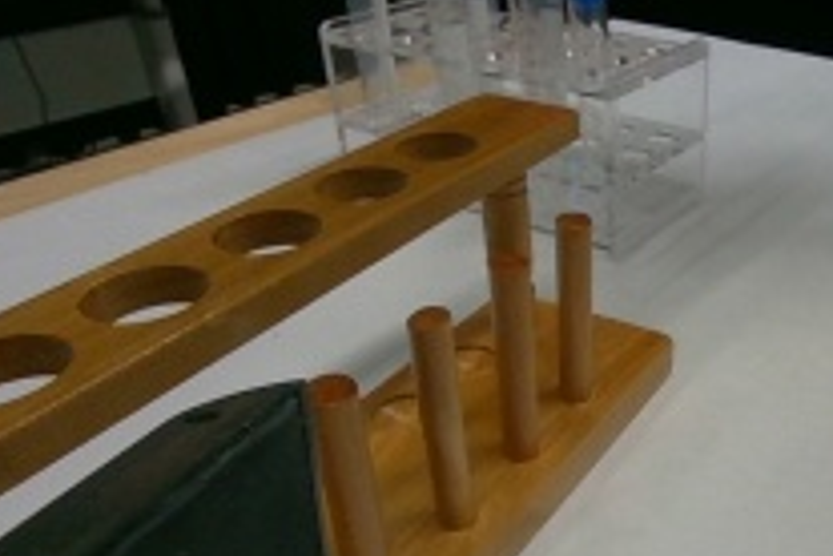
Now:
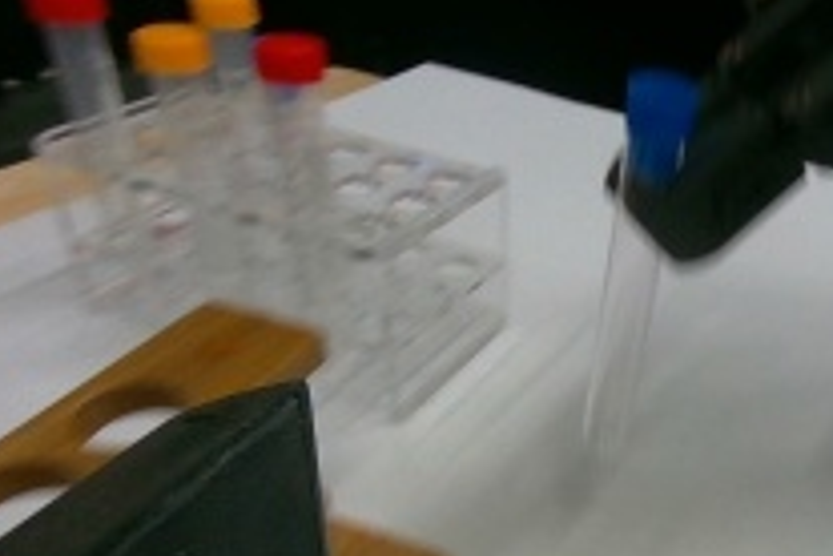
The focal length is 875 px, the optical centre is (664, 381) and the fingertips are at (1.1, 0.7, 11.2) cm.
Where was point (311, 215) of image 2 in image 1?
[545, 69]
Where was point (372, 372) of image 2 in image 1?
[594, 208]
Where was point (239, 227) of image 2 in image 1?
[482, 80]
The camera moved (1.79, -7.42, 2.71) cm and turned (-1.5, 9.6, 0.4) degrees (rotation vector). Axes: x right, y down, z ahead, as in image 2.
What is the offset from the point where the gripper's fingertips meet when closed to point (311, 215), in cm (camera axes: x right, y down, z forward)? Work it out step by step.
Same point in image 1: (545, 69)
Lens distortion: small
Without the rotation = (545, 69) rotated by (1.5, -9.6, -0.4) degrees = (386, 32)
Shift in y = 32 − 215 = -183 px
Pixels from centre = 32 − 381 = -349 px
Depth = (focal length × move down − pixels from centre × move ahead) ÷ shift = (875 × (-7.42) − (-349) × 2.71) ÷ (-183) = (-6492.5 − (-945.79)) ÷ (-183) = -5546.71 ÷ (-183) = 30.3 cm
Right of the camera = (x − centre x) × depth ÷ focal length = (311 − 664) × 30.3 ÷ 875 = -12.2 cm
Down from the camera = (y − centre y) × depth ÷ focal length = (215 − 381) × 30.3 ÷ 875 = -5.7 cm
Offset = (right, down, depth) − fingertips = (-12.2, -5.7, 30.3) − (1.1, 0.7, 11.2) = (-13.3, -6.4, 19.1) cm
Between the fingers? no
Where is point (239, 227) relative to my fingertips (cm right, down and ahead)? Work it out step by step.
Same point in image 1: (482, 80)
Lens distortion: small
Without the rotation = (482, 80) rotated by (1.5, -9.6, -0.4) degrees = (317, 40)
Shift in y = 40 − 227 = -187 px
Pixels from centre = 40 − 381 = -341 px
Depth = (focal length × move down − pixels from centre × move ahead) ÷ shift = (875 × (-7.42) − (-341) × 2.71) ÷ (-187) = (-6492.5 − (-924.11)) ÷ (-187) = -5568.39 ÷ (-187) = 29.8 cm
Right of the camera = (x − centre x) × depth ÷ focal length = (239 − 664) × 29.8 ÷ 875 = -14.5 cm
Down from the camera = (y − centre y) × depth ÷ focal length = (227 − 381) × 29.8 ÷ 875 = -5.2 cm
Offset = (right, down, depth) − fingertips = (-14.5, -5.2, 29.8) − (1.1, 0.7, 11.2) = (-15.6, -5.9, 18.6) cm
Between the fingers? no
